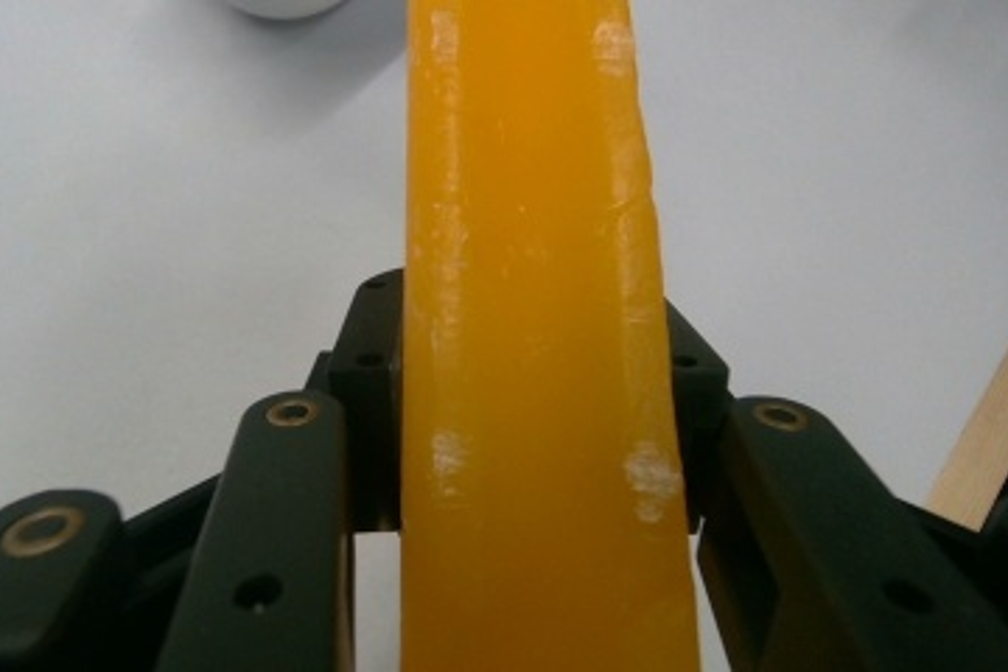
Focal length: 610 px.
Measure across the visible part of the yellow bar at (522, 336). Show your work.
True size ≈ 3.3 cm
Opposite edges: (407, 336), (665, 336)
Apparent size = 665 − 407 = 258 px
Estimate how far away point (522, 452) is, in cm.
7.3
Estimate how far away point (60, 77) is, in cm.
22.3
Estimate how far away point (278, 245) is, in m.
0.210
